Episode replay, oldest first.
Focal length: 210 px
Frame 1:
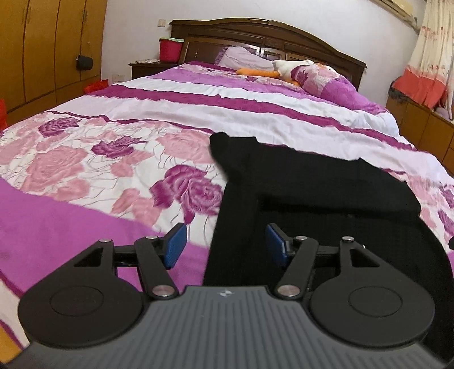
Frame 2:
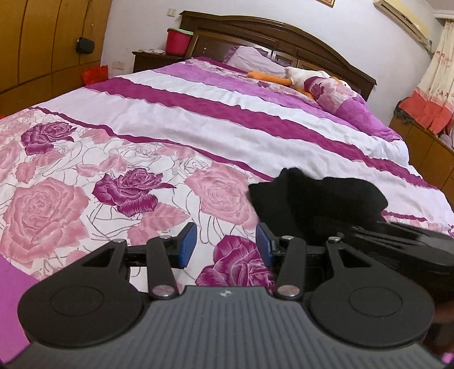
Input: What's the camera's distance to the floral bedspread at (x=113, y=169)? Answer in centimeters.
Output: 25.5
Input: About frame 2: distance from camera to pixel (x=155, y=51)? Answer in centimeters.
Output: 161.7
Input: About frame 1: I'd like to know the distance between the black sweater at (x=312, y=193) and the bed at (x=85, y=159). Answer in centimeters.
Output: 34.4
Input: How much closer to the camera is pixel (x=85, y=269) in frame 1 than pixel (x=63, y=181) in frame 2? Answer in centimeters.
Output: 14.4
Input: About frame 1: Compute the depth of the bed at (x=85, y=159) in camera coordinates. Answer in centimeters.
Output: 27.6
